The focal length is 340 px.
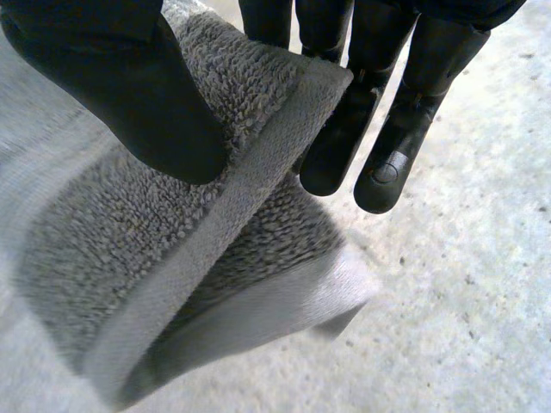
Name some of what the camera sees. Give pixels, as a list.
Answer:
- towel (129, 257)

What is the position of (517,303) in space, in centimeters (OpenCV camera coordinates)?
(38.2, 15.5, 52.2)

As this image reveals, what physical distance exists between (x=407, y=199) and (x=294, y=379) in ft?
1.101

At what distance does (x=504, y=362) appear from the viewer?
0.497 meters

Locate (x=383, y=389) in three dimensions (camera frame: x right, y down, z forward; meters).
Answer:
(0.160, 0.267, 0.484)

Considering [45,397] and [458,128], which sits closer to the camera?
[45,397]

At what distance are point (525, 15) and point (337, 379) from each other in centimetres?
78.8

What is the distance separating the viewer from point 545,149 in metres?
0.600

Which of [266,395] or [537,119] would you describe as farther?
[537,119]

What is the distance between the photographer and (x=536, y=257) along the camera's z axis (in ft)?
1.783

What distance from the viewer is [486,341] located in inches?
19.91

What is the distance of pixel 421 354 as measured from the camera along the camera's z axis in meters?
0.498

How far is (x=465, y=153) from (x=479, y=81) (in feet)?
0.524

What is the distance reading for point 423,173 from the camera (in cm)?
58.2

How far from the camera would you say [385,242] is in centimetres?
54.6

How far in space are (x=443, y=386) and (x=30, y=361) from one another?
0.598m

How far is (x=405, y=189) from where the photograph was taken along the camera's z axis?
57.3cm
